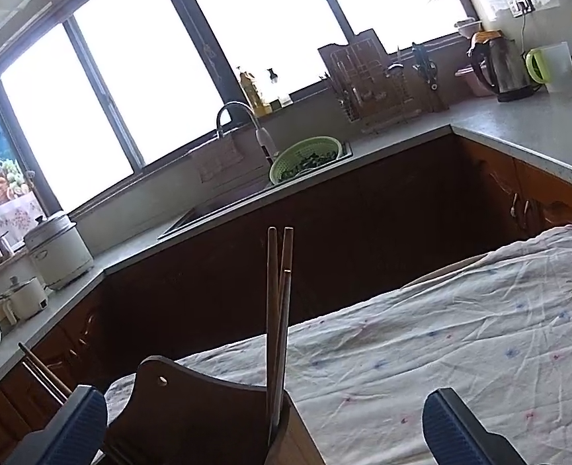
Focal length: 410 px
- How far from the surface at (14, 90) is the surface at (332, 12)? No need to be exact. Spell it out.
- Six feet.
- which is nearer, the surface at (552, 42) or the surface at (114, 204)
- The surface at (552, 42).
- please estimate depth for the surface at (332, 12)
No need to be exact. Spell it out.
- Six feet.
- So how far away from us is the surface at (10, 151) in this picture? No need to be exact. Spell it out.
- Seven feet.
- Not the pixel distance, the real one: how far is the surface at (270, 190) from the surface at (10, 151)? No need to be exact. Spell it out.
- Six feet.
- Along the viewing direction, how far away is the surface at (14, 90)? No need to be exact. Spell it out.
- Seven feet.
